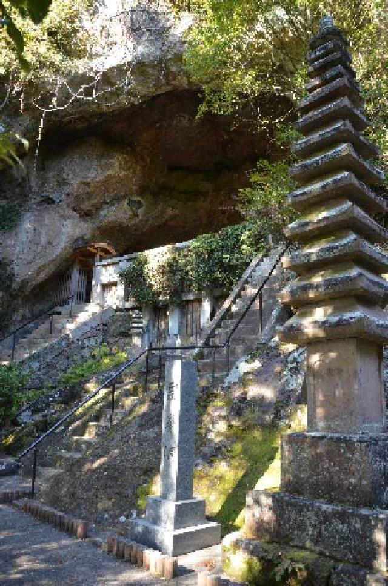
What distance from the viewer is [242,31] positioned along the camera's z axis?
1227cm

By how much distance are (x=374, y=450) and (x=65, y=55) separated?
1801 centimetres

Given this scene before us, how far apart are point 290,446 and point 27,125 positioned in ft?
60.5

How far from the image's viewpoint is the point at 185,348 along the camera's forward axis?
9047 millimetres

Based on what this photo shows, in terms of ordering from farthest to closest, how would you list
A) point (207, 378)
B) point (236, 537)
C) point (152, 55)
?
point (152, 55)
point (207, 378)
point (236, 537)

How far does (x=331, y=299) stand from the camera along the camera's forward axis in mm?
4355

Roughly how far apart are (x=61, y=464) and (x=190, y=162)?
19.1m

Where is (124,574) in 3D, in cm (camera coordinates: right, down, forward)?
(-75, 304, 469)

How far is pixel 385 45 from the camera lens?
37.3 feet

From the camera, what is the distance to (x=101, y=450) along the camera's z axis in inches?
302

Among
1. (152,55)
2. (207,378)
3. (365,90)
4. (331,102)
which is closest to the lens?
(331,102)

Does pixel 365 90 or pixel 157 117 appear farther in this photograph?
pixel 157 117

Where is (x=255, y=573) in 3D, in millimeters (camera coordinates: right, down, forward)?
(543, 2482, 3840)

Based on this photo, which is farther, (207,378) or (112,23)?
(112,23)

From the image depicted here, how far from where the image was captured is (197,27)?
14.8 m

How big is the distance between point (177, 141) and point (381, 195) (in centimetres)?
1294

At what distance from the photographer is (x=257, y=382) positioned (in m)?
7.54

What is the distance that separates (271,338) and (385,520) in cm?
649

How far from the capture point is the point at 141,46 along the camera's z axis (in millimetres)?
16609

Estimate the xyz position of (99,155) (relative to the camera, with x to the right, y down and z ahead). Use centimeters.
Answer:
(-467, -679, 2139)

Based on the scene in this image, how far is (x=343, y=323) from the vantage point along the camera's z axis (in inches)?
155

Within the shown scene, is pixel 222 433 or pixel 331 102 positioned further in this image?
pixel 222 433

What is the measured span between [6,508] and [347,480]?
6.07 meters
